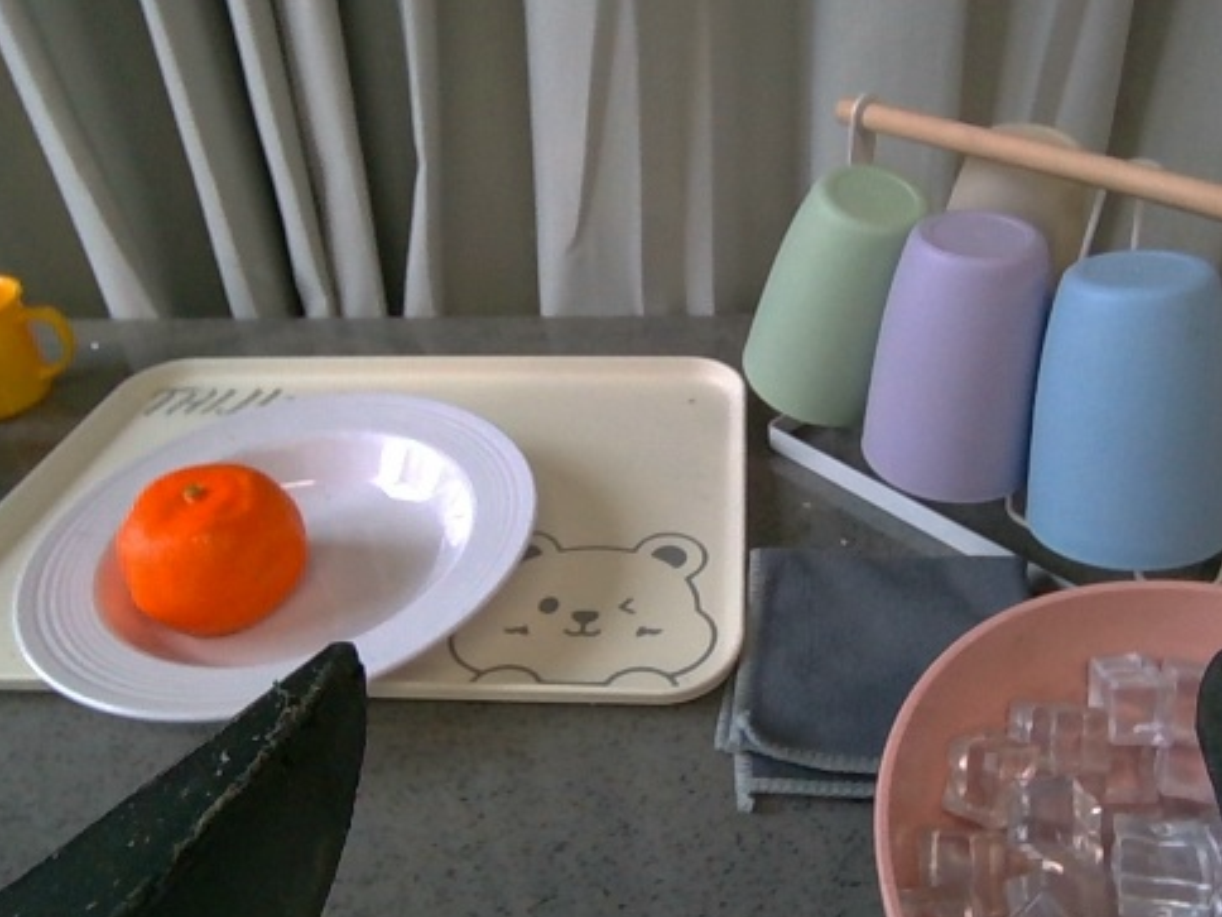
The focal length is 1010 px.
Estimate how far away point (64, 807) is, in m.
0.36
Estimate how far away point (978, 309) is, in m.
0.37
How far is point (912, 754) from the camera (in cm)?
27.6
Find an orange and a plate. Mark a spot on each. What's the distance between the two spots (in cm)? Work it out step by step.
Orange: at (210, 549), depth ≈ 40.0 cm
Plate: at (435, 519), depth ≈ 47.8 cm
Difference in the image plane ≈ 7.0 cm
Depth difference = 47.8 - 40.0 = 7.8 cm
Total distance = sqrt(difference in the image plane^2 + depth difference^2) = sqrt(7.0^2 + 7.8^2) = 10.5 cm
